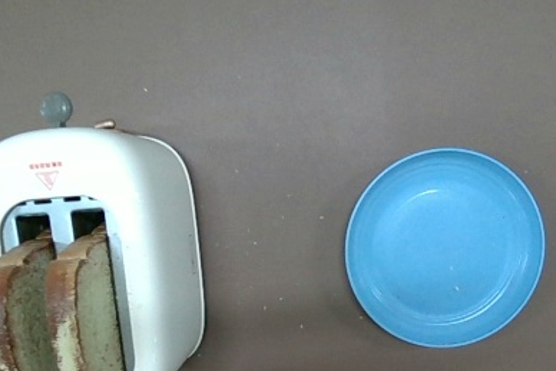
The estimated width of the blue plate is 8 inches.
The distance between the lens and the blue plate is 22 inches.
